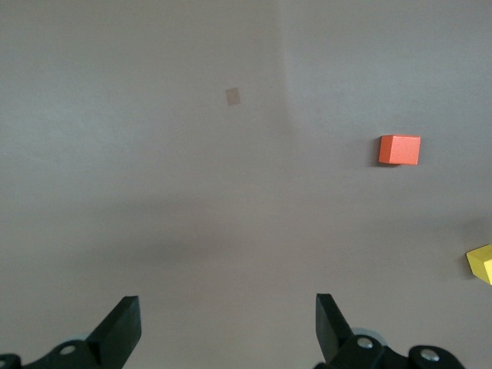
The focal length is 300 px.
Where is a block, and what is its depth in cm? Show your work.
Location: (400, 149)
Edges: (398, 163), (400, 134)
Apparent span = sqrt((400 - 398)**2 + (163 - 134)**2) = 29 px
Actual span ~ 5.0 cm
Distance from the camera = focal length * actual span / apparent span = 300 * 5.0 / 29 = 51.7 cm
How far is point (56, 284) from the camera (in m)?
0.617
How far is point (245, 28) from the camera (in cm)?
53.0
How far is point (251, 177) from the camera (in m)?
0.570
